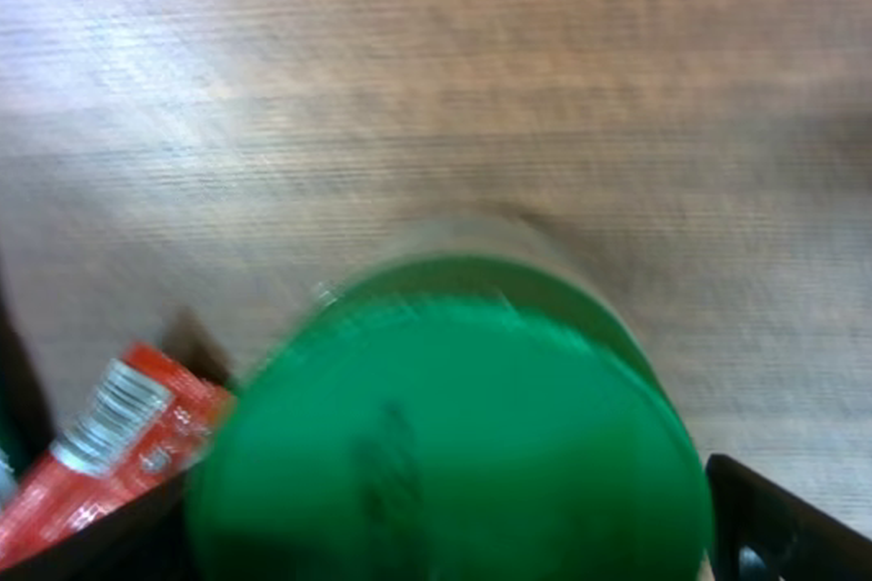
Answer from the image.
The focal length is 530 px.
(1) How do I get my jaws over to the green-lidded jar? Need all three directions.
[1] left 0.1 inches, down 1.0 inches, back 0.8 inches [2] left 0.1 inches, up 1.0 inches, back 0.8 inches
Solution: [2] left 0.1 inches, up 1.0 inches, back 0.8 inches
